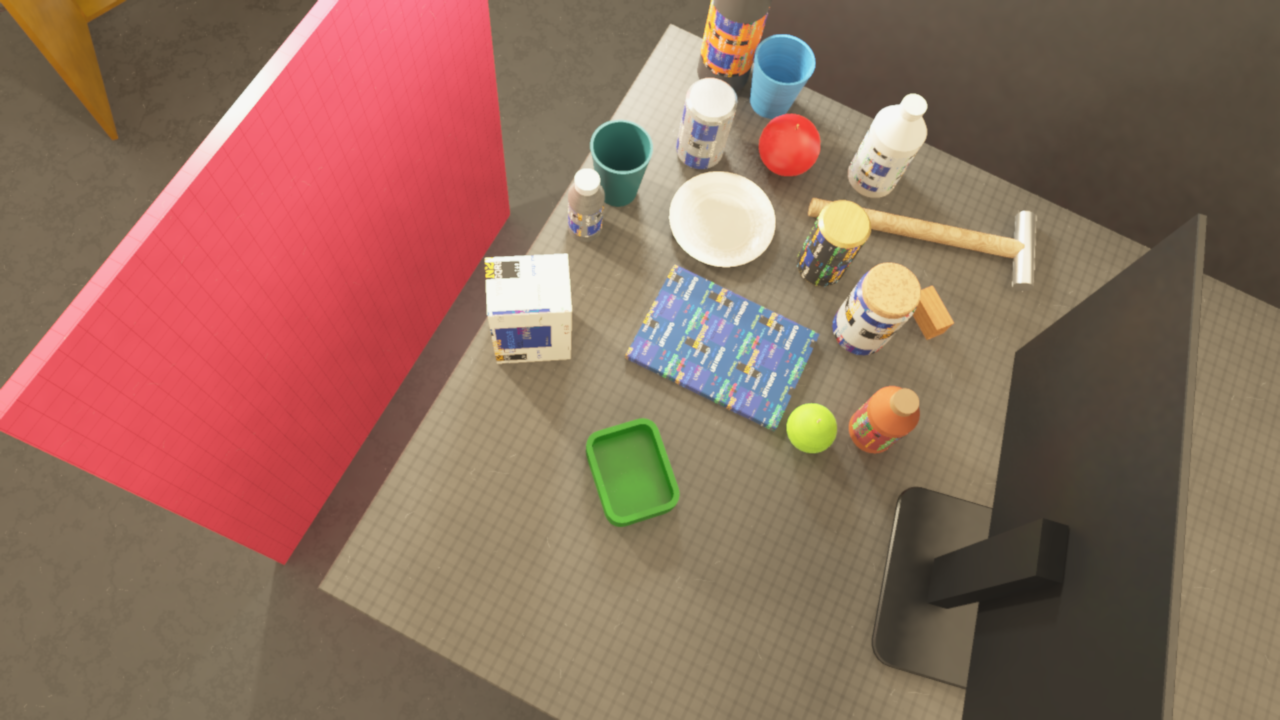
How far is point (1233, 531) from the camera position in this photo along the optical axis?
3.849 ft

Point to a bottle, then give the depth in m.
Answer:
(885, 419), 1.083 m

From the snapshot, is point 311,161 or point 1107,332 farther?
point 311,161

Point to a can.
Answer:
(833,243)

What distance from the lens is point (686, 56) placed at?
4.445 feet

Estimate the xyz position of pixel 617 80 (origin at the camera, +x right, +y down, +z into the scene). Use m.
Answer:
(-0.058, -0.723, 2.398)

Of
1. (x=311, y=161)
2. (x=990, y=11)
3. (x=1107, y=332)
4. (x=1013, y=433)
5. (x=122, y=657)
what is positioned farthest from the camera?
(x=122, y=657)

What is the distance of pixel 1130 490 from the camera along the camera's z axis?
0.782 m

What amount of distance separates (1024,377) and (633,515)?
0.483 m

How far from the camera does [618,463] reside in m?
1.137

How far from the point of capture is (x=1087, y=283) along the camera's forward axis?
1279mm

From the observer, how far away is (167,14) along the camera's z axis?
235.8 cm

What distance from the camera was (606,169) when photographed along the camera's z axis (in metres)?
1.159

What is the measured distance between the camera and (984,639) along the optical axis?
979 millimetres

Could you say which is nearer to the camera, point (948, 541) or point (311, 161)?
point (948, 541)

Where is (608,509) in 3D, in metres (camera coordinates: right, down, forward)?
(-0.037, 0.176, 1.090)

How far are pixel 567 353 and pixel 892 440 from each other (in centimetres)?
41.0

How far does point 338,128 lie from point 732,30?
0.559 m

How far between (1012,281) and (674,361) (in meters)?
0.482
